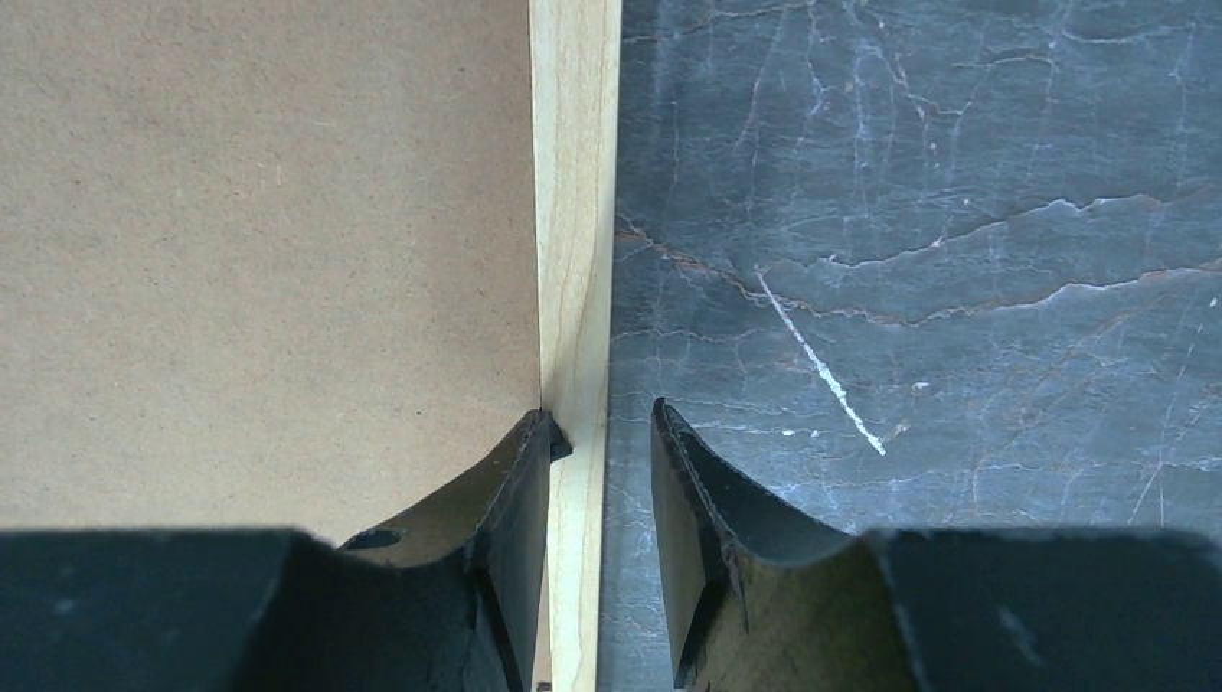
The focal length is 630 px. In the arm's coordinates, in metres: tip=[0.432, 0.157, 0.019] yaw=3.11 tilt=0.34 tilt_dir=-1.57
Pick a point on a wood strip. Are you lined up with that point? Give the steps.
Wood strip: at (574, 56)
Spot straight below the gripper: (601, 404)
Gap right in the picture ≈ -0.003 m
Gap up in the picture ≈ 0.078 m
Picture right, in the arm's axes = (cos(yaw), sin(yaw)) = (cos(3.11), sin(3.11)) = (-1.000, 0.032)
Picture up, in the arm's axes = (-sin(yaw), cos(yaw)) = (-0.032, -1.000)
Move = gap right × picture right + gap up × picture up = -0.003 × (-1.000, 0.032) + 0.078 × (-0.032, -1.000) = (0.001, -0.078) m
Target = tip + move = (0.432, 0.157) + (0.001, -0.078) = (0.433, 0.079) m
Distance to move = √(0.001² + (-0.078)²) = 0.078 m
Lined up (within 0.02 m)? 0.078 ≥ 0.02, so no
